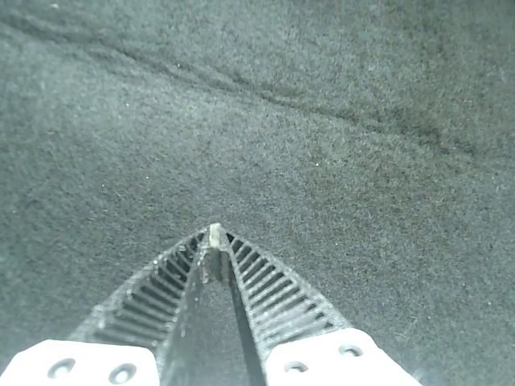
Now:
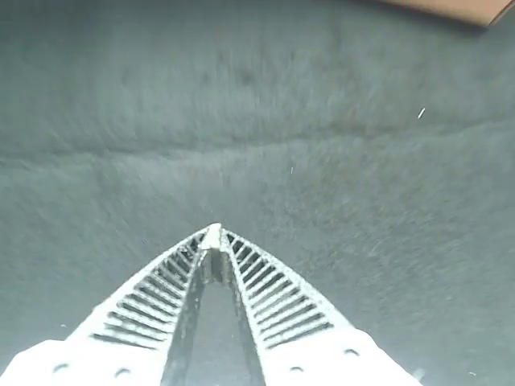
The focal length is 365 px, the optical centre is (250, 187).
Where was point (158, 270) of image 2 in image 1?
on the gripper
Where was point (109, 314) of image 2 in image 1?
on the gripper
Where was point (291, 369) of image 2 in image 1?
moved
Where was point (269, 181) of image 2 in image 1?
[301, 133]
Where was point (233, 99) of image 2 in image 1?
out of view
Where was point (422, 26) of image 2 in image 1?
out of view
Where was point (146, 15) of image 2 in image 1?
out of view
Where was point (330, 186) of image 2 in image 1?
[395, 174]
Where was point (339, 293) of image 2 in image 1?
hidden
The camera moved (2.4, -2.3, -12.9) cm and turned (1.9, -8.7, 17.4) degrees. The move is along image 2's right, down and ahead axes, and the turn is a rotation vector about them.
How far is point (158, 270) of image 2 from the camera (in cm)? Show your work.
In image 1: it moves with the camera, so can't triangulate
Depth ≈ 10.0 cm
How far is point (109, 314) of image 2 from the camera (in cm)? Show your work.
In image 1: it moves with the camera, so can't triangulate
Depth ≈ 8.2 cm
